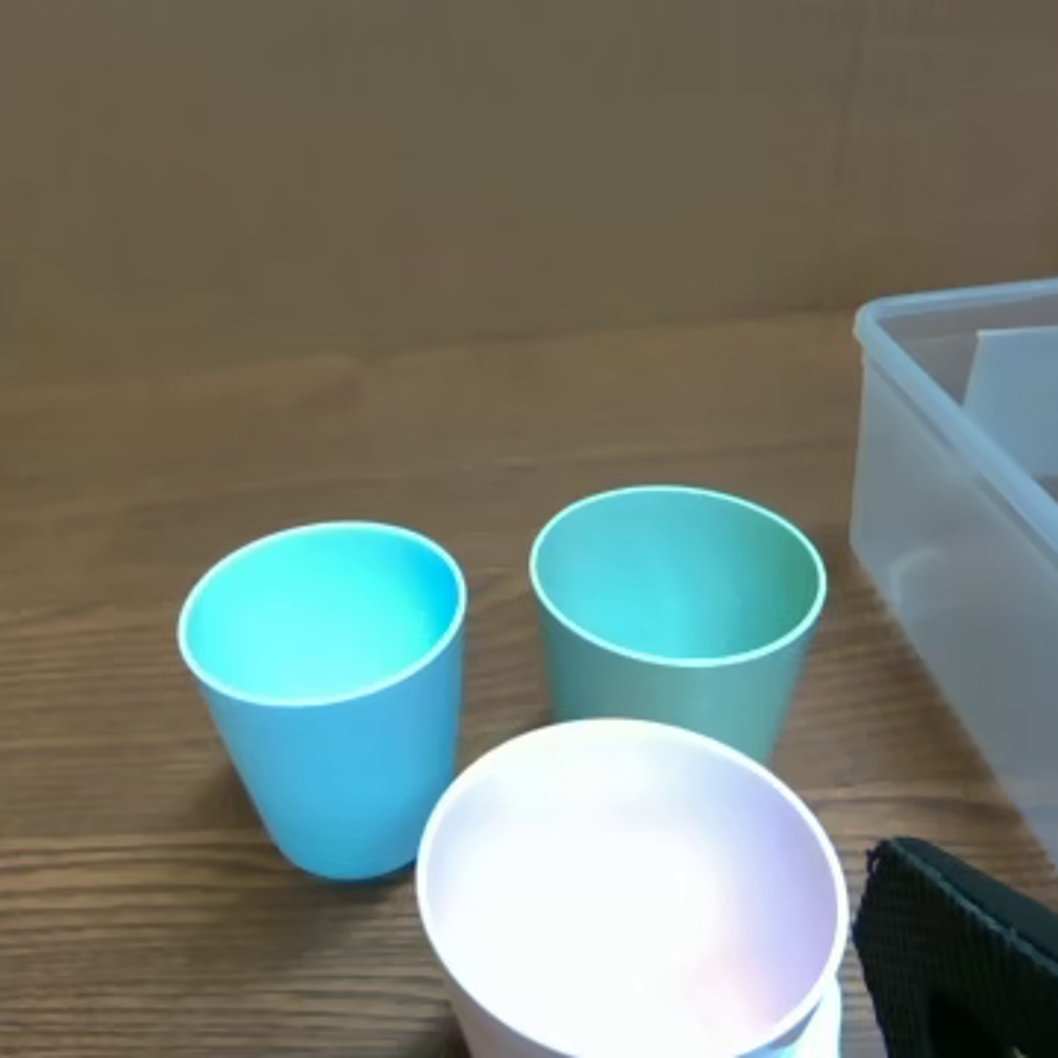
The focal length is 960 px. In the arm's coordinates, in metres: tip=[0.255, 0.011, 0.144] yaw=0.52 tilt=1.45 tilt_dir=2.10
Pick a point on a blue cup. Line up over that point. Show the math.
Blue cup: at (321, 615)
Where the gripper would land: below the picture
Offset right in the picture ~ -0.032 m
Offset up in the picture ~ 0.168 m
Picture right, in the arm's axes = (cos(yaw), sin(yaw)) = (cos(0.52), sin(0.52)) = (0.868, 0.497)
Picture up, in the arm's axes = (-sin(yaw), cos(yaw)) = (-0.497, 0.868)
Move = offset right * picture right + offset up * picture up = -0.032 * (0.868, 0.497) + 0.168 * (-0.497, 0.868) = (-0.111, 0.130) m
New position = tip + move = (0.255, 0.011) + (-0.111, 0.130) = (0.144, 0.141) m
Distance to move = sqrt((-0.111)**2 + 0.130**2) = 0.171 m
Lined up already (within 0.02 m)? 0.171 >= 0.02, so no
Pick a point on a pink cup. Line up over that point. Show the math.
Pink cup: at (627, 868)
Where the gripper would land: below the picture
Offset right in the picture ~ 0.043 m
Offset up in the picture ~ 0.080 m
Picture right, in the arm's axes = (cos(yaw), sin(yaw)) = (cos(0.52), sin(0.52)) = (0.868, 0.497)
Picture up, in the arm's axes = (-sin(yaw), cos(yaw)) = (-0.497, 0.868)
Move = offset right * picture right + offset up * picture up = 0.043 * (0.868, 0.497) + 0.080 * (-0.497, 0.868) = (-0.002, 0.091) m
New position = tip + move = (0.255, 0.011) + (-0.002, 0.091) = (0.253, 0.102) m
Distance to move = sqrt((-0.002)**2 + 0.091**2) = 0.091 m
Lined up already (within 0.02 m)? 0.091 >= 0.02, so no
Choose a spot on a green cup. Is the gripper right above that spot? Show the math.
Green cup: at (680, 577)
Where the gripper would land: below the picture
Offset right in the picture ~ 0.078 m
Offset up in the picture ~ 0.177 m
Picture right, in the arm's axes = (cos(yaw), sin(yaw)) = (cos(0.52), sin(0.52)) = (0.868, 0.497)
Picture up, in the arm's axes = (-sin(yaw), cos(yaw)) = (-0.497, 0.868)
Move = offset right * picture right + offset up * picture up = 0.078 * (0.868, 0.497) + 0.177 * (-0.497, 0.868) = (-0.020, 0.192) m
New position = tip + move = (0.255, 0.011) + (-0.020, 0.192) = (0.235, 0.203) m
Distance to move = sqrt((-0.020)**2 + 0.192**2) = 0.193 m
Lined up (within 0.02 m)? 0.193 >= 0.02, so no
